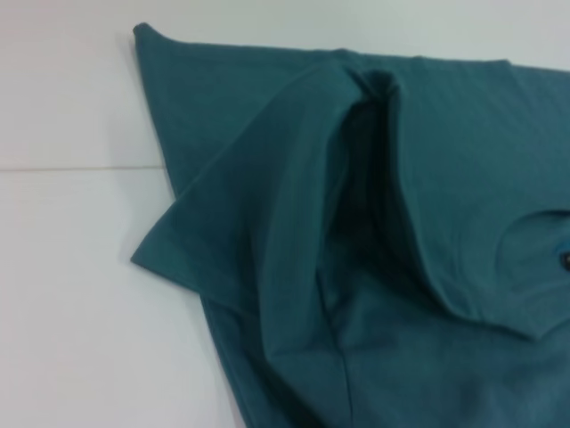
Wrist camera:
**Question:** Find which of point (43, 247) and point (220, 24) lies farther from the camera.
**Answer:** Point (220, 24)

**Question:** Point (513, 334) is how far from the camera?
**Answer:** 31.1 cm

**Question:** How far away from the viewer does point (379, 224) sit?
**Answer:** 31.7 cm

